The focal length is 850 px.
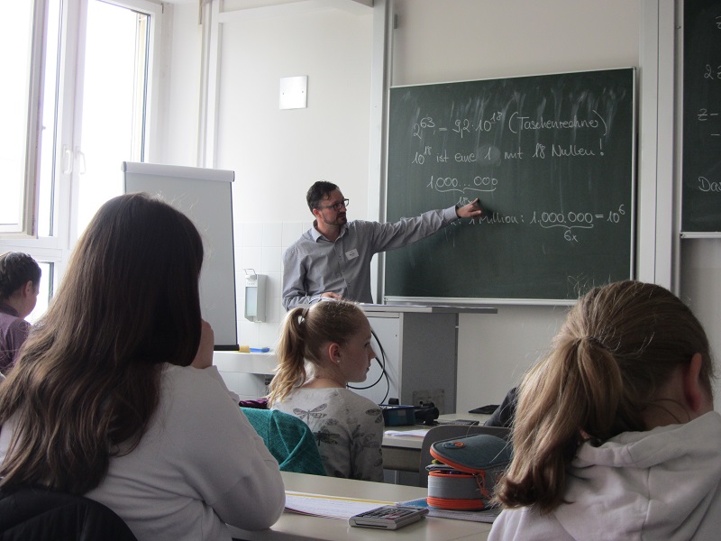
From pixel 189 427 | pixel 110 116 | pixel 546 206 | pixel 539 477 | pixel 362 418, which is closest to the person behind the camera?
pixel 539 477

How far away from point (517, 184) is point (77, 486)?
3687mm

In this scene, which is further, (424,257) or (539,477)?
(424,257)

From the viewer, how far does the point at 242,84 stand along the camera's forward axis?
5.67 m

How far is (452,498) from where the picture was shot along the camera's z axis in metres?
1.70

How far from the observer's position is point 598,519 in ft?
3.59

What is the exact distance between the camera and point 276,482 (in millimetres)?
1496

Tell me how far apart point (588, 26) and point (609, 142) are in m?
0.66

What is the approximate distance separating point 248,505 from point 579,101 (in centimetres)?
359

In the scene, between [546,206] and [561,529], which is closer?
[561,529]

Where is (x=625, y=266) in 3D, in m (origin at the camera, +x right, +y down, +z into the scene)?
(1.36, -0.02, 4.37)

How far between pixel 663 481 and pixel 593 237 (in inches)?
138

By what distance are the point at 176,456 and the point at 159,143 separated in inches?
187

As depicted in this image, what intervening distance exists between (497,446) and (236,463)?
0.57 meters

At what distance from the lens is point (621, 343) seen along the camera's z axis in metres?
1.19

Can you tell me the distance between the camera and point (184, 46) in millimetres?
5863

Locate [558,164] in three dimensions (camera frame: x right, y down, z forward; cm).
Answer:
(107, -57, 458)

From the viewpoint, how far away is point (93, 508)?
3.86 ft

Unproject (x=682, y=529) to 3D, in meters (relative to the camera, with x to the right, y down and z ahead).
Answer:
(0.41, 0.33, 1.08)

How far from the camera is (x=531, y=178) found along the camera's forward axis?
4.65m

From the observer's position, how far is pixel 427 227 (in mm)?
4777

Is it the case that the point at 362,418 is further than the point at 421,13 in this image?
No

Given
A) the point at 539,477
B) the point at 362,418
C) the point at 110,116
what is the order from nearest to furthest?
the point at 539,477
the point at 362,418
the point at 110,116
